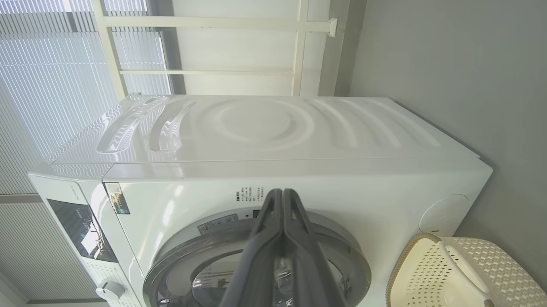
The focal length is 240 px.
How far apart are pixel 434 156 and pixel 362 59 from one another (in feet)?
2.292

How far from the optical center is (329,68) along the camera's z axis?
48.11 inches

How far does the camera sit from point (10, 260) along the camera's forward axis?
1.717m

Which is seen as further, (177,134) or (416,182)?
(177,134)

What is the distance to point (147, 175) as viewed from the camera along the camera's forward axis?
0.395 m

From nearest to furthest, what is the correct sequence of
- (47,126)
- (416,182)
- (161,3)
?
(416,182), (161,3), (47,126)

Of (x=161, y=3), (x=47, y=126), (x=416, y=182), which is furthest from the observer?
(x=47, y=126)

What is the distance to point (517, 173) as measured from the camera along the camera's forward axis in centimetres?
42.2

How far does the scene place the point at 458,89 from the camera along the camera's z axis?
570mm

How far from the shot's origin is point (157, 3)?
1.115 meters

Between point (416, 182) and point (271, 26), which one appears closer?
point (416, 182)

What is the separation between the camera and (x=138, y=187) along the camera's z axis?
0.385m

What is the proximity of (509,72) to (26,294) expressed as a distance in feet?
10.824

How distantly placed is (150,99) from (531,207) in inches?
35.38

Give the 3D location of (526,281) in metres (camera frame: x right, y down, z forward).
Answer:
(0.433, 0.217, 0.368)

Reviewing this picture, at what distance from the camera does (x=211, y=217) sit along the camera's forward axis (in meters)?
0.416

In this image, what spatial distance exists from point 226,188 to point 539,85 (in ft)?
1.830

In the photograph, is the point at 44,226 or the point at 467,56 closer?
the point at 467,56

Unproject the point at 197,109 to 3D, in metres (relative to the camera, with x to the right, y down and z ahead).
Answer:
(-0.205, -0.117, 0.658)

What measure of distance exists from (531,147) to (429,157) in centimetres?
15.9

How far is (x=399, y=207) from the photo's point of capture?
0.448 meters

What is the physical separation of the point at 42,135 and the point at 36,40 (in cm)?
52.3

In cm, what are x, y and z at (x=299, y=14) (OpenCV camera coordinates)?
(11.6, -63.1, 114.9)
